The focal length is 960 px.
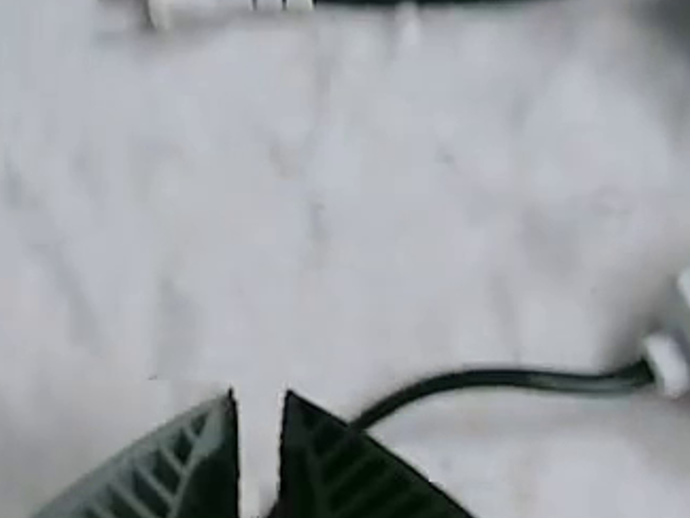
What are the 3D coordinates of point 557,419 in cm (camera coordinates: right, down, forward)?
(4.1, 3.1, 18.9)

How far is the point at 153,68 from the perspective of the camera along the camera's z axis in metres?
0.230

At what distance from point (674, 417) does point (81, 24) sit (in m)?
0.164

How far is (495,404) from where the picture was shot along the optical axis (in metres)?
0.191

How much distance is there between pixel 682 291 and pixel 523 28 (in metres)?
0.074

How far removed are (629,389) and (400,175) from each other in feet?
0.214

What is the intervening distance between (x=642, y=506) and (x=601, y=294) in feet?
0.137

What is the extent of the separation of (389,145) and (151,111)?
5.8 cm

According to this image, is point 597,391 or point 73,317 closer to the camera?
point 597,391

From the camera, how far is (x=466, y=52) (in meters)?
0.221

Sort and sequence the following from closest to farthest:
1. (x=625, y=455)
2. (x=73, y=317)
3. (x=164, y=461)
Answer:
(x=164, y=461) → (x=625, y=455) → (x=73, y=317)

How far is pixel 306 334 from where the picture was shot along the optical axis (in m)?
0.201

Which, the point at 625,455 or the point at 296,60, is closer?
the point at 625,455

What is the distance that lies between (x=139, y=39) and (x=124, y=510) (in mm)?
156

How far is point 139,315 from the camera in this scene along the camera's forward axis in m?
0.208

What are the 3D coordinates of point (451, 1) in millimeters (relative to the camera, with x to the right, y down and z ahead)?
(25, -60, 224)

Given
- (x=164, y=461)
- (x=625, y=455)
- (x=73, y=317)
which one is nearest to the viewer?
(x=164, y=461)

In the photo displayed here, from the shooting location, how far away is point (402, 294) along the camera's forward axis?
0.663 ft

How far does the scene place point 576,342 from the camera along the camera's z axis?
0.194 m

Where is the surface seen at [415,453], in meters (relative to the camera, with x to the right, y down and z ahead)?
(0.014, 0.038, 0.190)

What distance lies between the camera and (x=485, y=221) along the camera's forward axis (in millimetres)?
206

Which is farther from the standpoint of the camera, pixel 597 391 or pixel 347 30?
pixel 347 30

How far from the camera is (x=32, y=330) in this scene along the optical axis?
21.0cm
